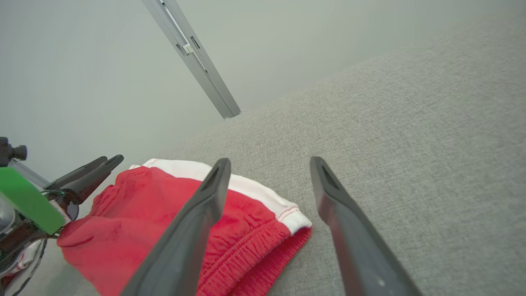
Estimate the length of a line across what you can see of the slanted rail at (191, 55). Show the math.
Real span: about 7.5 cm
Edge pixels: (183, 61), (204, 48)
Apparent span = sqrt((204 - 183)^2 + (61 - 48)^2) = 25 px
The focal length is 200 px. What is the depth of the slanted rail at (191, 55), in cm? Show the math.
Depth = focal length * real span / apparent span = 200 * 7.5 / 25 = 60.0 cm
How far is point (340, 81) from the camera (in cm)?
29.8
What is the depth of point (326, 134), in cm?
21.2
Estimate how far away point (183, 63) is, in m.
0.598
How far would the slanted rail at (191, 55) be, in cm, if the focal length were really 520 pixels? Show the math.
Depth = focal length * real span / apparent span = 520 * 7.5 / 25 = 156.0 cm
